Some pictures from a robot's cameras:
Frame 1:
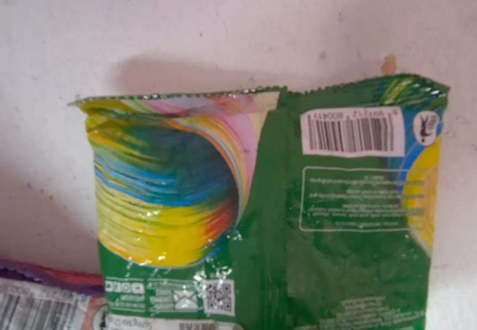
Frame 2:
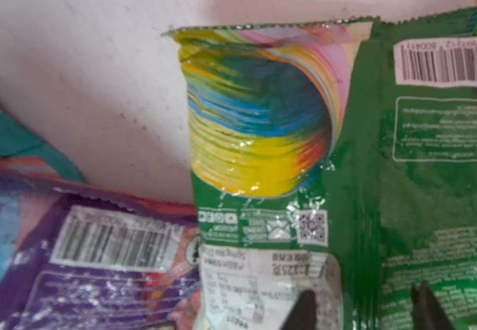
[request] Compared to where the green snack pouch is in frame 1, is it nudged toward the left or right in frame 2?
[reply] right
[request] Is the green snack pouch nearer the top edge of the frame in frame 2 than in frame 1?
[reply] yes
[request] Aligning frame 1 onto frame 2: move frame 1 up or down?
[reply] up
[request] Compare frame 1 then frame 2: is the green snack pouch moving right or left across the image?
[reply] right
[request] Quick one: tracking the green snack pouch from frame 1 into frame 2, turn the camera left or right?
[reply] right
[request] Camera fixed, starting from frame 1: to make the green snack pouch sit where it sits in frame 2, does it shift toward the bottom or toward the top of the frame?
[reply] toward the top
